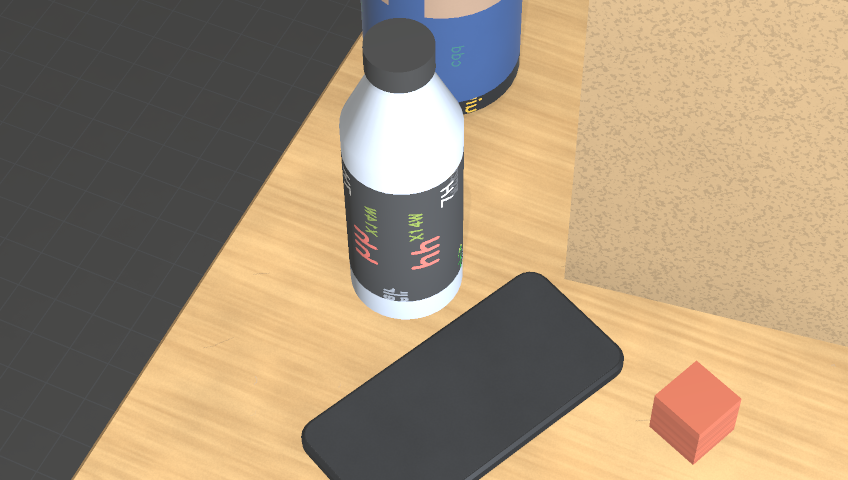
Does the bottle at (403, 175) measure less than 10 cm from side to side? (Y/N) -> Y.
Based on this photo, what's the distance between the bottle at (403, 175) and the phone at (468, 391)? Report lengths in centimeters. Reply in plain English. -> 11.5 cm
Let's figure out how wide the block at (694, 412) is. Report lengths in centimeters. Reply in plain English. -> I'd say 3.6 cm.
